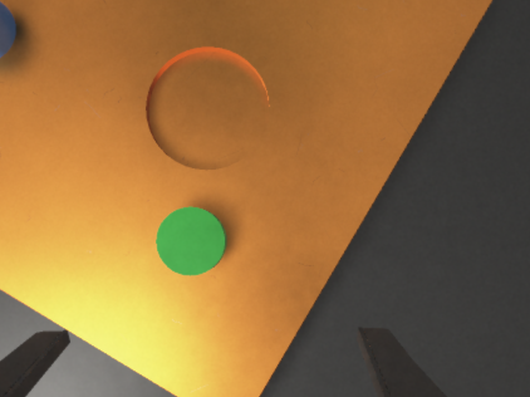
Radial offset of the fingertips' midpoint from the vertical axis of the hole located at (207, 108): 8.1 cm
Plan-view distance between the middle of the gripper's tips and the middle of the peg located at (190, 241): 2.9 cm
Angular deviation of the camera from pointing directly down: 6 deg
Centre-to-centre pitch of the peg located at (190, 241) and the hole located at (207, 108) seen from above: 5.7 cm
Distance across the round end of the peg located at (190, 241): 2.8 cm
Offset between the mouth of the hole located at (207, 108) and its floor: 0.3 cm
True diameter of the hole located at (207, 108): 5.3 cm
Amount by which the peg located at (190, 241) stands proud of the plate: 0.6 cm
